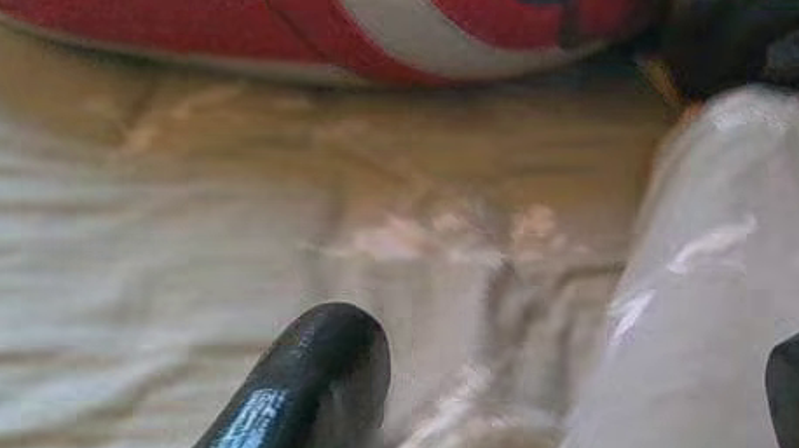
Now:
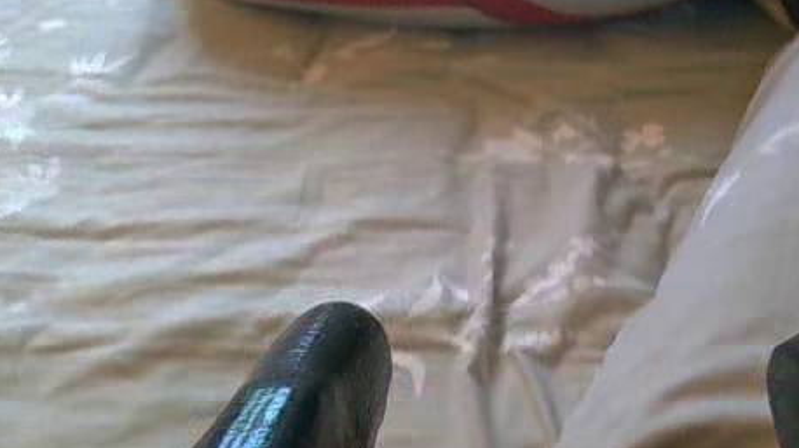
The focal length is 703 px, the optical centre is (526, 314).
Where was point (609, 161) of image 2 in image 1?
[500, 258]
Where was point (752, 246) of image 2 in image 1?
[682, 411]
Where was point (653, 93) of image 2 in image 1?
[540, 170]
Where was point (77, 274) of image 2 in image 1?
out of view
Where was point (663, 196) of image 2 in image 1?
[559, 297]
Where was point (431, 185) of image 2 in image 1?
[290, 290]
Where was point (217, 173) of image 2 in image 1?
[2, 280]
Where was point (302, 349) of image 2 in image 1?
on the gripper
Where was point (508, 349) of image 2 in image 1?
out of view
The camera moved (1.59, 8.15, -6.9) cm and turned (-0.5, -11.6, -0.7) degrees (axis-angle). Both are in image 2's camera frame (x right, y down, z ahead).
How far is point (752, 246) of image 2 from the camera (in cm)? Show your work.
Same point in image 1: (682, 411)
Lens distortion: small
With the camera's turn undone = (682, 411) rotated by (0.5, 11.6, 0.7) degrees = (839, 414)
Shift in y = 414 - 246 = 168 px
Pixels from centre = 414 - 314 = 100 px
Depth = (focal length * move down - pixels from centre * move ahead) / shift = (703 * 8.15 - 100 * (-6.9)) / 168 = (5729.45 - (-690)) / 168 = 6419.45 / 168 = 38.2 cm
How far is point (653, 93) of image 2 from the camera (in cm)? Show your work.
Same point in image 1: (540, 170)
Lens distortion: small
With the camera's turn undone = (540, 170) rotated by (0.5, 11.6, 0.7) degrees = (687, 161)
Shift in y = 161 - 93 = 68 px
Pixels from centre = 161 - 314 = -153 px
Depth = (focal length * move down - pixels from centre * move ahead) / shift = (703 * 8.15 - (-153) * (-6.9)) / 68 = (5729.45 - 1055.7) / 68 = 4673.75 / 68 = 68.7 cm
